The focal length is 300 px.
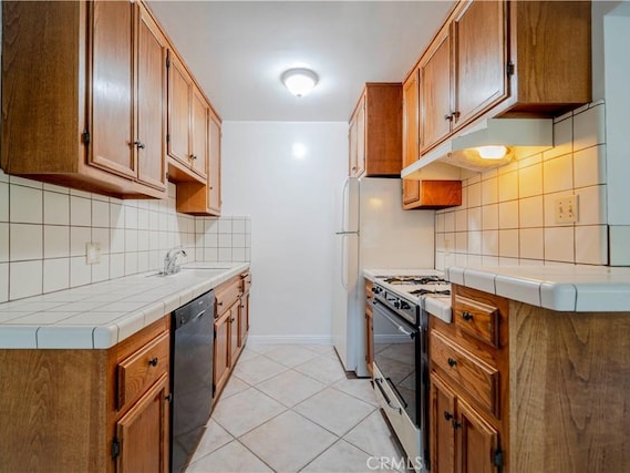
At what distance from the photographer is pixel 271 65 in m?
2.10

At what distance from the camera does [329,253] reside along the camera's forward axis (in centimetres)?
317

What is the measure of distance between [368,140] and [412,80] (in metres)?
0.50

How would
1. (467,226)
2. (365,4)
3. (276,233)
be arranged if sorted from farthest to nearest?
(276,233) → (467,226) → (365,4)

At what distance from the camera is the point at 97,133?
113cm

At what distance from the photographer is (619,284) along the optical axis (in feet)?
2.38

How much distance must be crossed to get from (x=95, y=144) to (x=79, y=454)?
3.36ft

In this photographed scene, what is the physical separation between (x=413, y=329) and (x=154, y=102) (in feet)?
5.87

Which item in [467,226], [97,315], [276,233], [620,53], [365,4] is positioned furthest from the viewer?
[276,233]

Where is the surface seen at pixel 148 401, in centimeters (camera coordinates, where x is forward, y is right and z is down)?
(102, -58, 58)

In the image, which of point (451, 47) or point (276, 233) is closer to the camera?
point (451, 47)

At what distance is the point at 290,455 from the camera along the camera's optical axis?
1564 mm

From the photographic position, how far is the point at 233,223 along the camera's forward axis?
10.1ft

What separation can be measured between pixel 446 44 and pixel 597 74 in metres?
0.77

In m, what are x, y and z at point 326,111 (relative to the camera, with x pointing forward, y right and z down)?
(2.89, 0.10, -1.21)

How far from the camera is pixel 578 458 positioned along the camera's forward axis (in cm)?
81

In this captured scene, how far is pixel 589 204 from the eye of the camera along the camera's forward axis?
3.86ft

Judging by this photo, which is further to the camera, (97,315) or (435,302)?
(435,302)

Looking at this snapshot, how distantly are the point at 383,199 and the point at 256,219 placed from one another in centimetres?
136

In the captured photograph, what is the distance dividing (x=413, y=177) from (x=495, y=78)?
2.68 ft

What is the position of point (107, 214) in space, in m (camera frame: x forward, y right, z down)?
(1.63, -1.16, -0.12)

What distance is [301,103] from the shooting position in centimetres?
270
